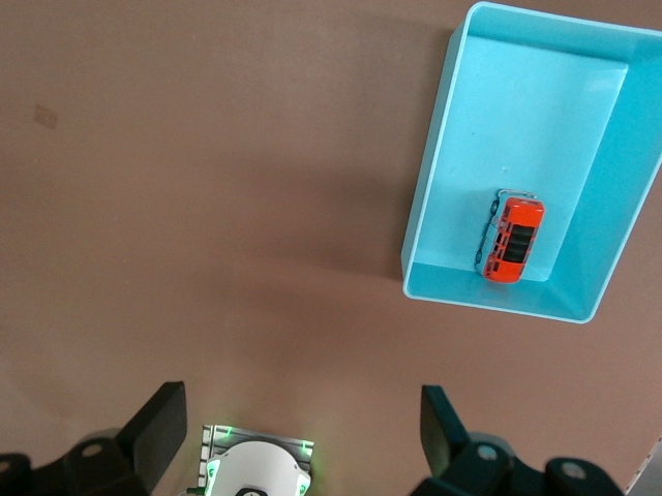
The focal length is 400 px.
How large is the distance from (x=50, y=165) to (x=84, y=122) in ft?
0.269

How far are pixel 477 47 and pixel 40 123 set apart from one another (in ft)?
1.853

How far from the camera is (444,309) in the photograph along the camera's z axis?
0.600 m

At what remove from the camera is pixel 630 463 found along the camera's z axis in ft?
2.276

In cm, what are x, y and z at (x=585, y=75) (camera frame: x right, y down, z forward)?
(31.0, -21.4, 48.7)

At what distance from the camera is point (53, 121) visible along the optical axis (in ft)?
1.702

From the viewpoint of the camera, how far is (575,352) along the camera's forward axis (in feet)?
2.037

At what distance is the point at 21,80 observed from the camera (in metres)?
0.503

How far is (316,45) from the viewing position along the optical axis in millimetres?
483

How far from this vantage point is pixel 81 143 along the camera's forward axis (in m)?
0.528

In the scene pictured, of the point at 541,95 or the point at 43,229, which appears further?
the point at 43,229

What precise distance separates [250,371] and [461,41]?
54.2cm

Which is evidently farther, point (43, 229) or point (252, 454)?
point (252, 454)

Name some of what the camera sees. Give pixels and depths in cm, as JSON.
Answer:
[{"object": "bus", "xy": [513, 241], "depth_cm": 50.8}, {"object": "box", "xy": [528, 114], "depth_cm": 50.5}]

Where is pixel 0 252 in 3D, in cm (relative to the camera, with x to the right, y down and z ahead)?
(-49.0, 0.4, 58.4)

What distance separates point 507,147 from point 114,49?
1.676ft

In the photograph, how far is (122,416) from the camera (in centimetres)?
68.3

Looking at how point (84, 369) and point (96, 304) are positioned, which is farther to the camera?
point (84, 369)
